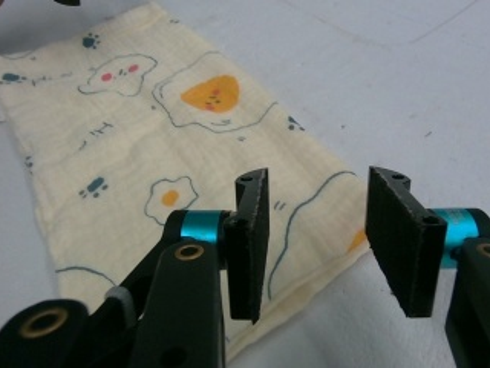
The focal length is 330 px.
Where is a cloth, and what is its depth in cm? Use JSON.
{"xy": [143, 120], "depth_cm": 21.7}
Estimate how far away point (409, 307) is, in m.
0.076
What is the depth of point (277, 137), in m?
0.186
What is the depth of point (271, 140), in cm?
18.6
